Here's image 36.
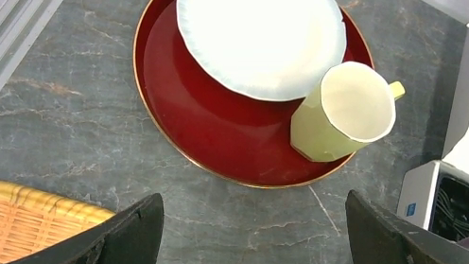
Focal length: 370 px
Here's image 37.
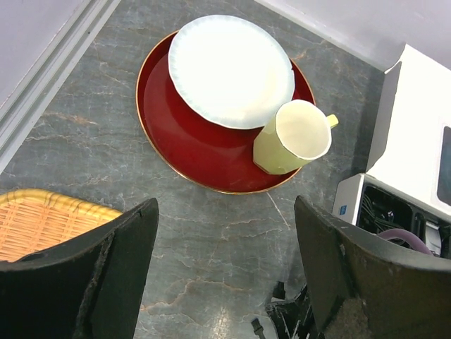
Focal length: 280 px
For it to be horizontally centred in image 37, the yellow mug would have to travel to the left.
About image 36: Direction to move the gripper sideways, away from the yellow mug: left.
